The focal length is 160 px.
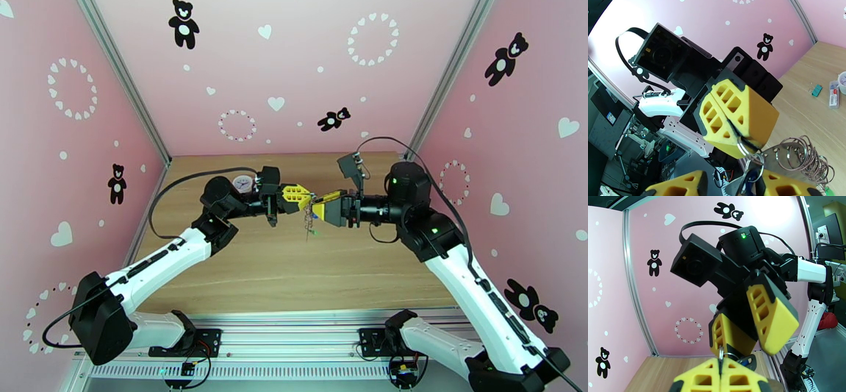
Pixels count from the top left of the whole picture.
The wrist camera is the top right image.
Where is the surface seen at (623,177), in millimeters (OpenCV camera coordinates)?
(-1731, 1410, 2100)

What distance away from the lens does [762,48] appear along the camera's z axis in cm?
77.8

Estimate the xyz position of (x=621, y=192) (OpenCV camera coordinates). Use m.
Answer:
(-2.079, 1.941, 2.244)

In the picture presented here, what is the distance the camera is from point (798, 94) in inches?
23.87

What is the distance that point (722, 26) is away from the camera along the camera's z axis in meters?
0.71

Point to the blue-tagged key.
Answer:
(747, 179)

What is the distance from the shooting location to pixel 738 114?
0.310ft

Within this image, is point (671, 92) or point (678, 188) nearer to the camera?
point (678, 188)

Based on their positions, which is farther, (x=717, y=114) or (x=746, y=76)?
(x=746, y=76)

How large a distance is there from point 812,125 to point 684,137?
43.7cm

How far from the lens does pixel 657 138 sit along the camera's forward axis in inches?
53.87

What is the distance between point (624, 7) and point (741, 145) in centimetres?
85.1

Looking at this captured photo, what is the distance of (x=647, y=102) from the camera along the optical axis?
378 mm

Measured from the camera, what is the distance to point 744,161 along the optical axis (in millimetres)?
583

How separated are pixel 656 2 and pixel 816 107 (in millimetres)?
856

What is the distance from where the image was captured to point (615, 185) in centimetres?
241.2

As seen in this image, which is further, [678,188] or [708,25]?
[708,25]

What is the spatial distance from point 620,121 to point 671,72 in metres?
3.48
